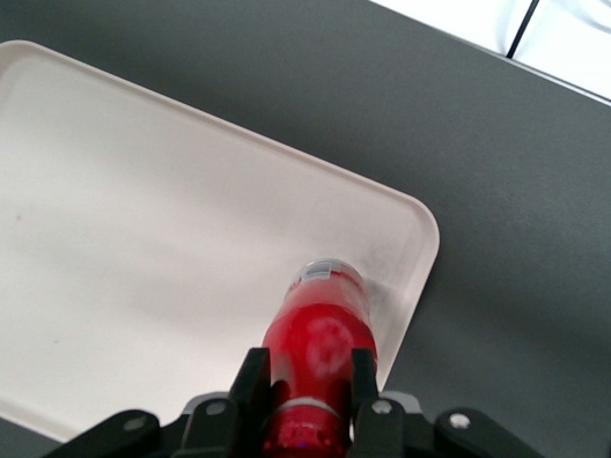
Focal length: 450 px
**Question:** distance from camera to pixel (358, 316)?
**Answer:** 17.7 centimeters

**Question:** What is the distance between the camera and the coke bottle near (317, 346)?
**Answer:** 15.0 centimeters

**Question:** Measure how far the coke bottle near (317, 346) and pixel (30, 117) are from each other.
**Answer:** 32.7 centimeters

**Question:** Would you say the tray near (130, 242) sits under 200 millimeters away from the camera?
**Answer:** no

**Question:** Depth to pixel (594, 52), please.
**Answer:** 34.4 centimeters

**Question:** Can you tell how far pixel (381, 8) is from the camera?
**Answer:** 34.7 centimeters

